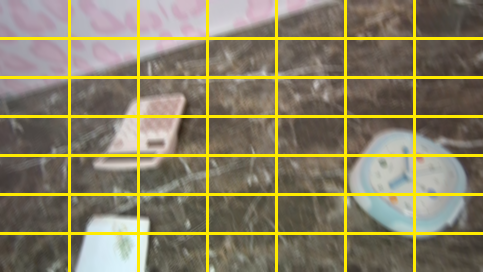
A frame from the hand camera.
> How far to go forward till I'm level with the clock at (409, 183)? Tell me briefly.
Estimated 11.2cm.
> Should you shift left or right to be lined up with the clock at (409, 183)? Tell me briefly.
Going by the photo, right.
